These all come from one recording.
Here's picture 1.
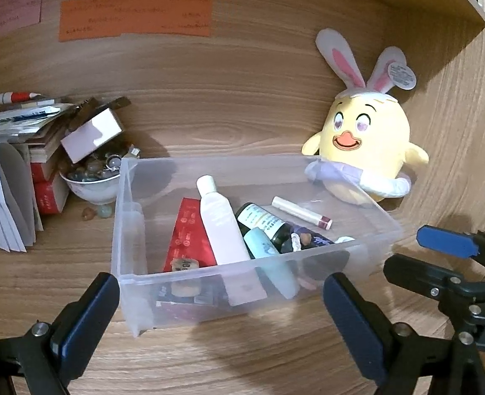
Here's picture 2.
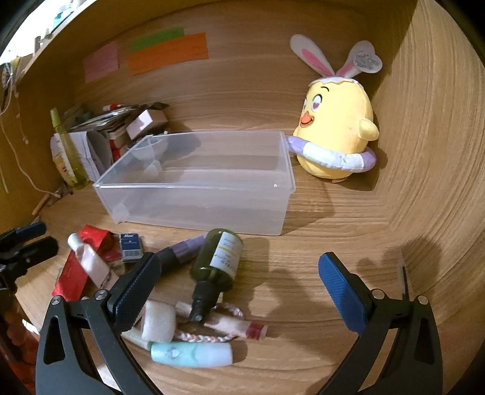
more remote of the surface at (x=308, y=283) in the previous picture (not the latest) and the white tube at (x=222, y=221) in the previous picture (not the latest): The white tube at (x=222, y=221) in the previous picture (not the latest)
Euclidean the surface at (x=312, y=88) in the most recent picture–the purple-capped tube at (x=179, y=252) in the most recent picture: 30.6 centimeters
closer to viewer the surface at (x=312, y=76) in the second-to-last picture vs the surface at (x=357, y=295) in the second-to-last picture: The surface at (x=357, y=295) in the second-to-last picture
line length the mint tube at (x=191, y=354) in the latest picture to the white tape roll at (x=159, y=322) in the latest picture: 3.8 centimeters
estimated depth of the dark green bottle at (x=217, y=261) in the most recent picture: 15.4 centimeters
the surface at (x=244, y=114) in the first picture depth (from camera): 38.7 centimeters
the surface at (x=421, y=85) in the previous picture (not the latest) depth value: 31.7 centimeters
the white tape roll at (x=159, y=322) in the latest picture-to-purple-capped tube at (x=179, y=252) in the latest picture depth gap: 7.4 centimeters
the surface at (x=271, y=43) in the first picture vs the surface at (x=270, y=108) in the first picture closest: The surface at (x=271, y=43) in the first picture
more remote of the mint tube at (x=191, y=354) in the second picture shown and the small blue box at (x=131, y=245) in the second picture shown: The small blue box
